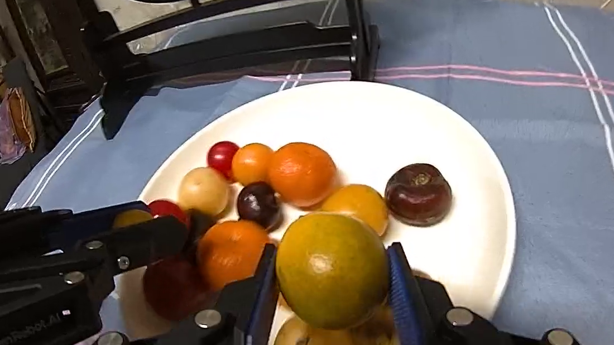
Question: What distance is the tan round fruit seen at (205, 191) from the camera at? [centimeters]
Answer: Maybe 22.5 centimeters.

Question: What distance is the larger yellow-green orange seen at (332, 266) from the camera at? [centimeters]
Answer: Maybe 9.8 centimeters.

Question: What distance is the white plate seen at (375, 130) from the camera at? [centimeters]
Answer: Maybe 25.7 centimeters.

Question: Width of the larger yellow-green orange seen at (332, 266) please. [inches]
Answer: About 1.4 inches.

